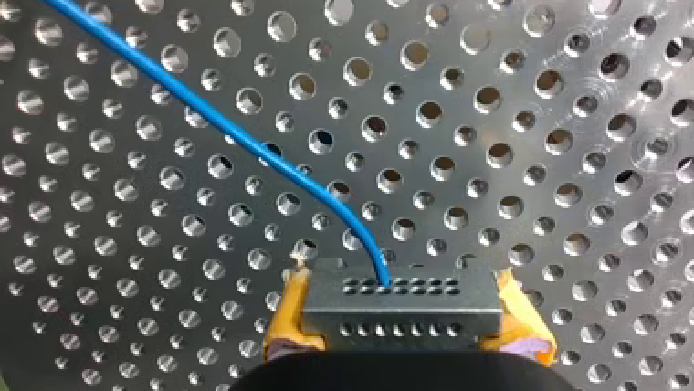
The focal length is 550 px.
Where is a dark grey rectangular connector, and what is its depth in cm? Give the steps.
Pixel: (437, 311)
Opposite edges: (305, 304), (499, 304)
Span in pixels = 499 − 305 = 194 px
True span ≈ 4.1 cm
Distance from the camera = focal length × true span ÷ span in pixels = 550 × 4.1 ÷ 194 = 11.6 cm
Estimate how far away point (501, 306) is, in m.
0.12
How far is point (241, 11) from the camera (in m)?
0.18
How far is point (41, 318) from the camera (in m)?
0.24
